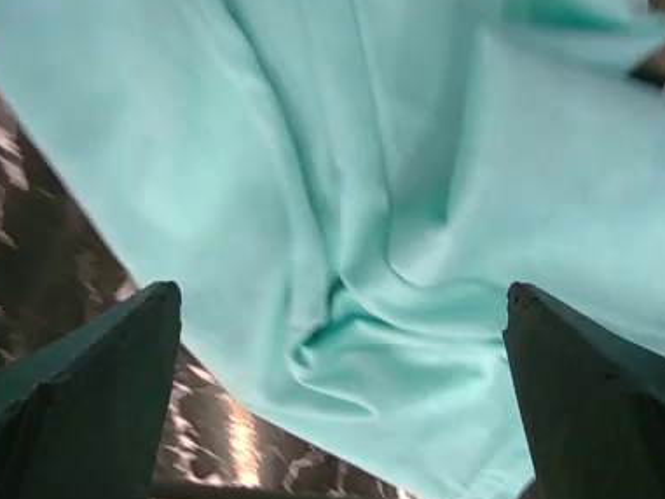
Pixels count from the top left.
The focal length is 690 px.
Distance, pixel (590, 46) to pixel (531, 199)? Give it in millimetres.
approx 57 millimetres

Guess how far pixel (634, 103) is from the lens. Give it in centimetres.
Looks like 22.9 centimetres.

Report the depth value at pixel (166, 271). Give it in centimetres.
30.2 centimetres.

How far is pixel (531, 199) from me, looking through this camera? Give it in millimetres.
I'd estimate 248 millimetres.

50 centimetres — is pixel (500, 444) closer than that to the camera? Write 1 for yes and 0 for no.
1

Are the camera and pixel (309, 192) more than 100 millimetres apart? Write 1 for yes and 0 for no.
1

